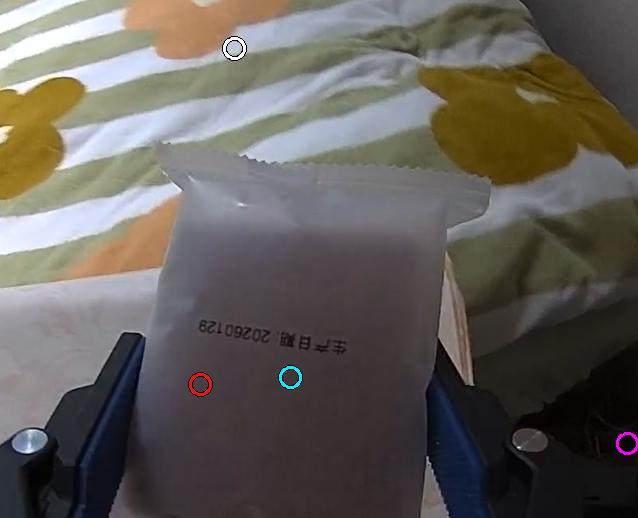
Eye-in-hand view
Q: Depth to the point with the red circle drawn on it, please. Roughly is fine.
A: about 10 cm
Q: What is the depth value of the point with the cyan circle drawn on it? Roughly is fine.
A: about 10 cm
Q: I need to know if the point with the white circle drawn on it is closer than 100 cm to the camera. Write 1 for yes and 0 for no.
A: 1
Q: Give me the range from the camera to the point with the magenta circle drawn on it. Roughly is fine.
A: about 54 cm
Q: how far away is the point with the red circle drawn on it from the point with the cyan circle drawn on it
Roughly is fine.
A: about 2 cm
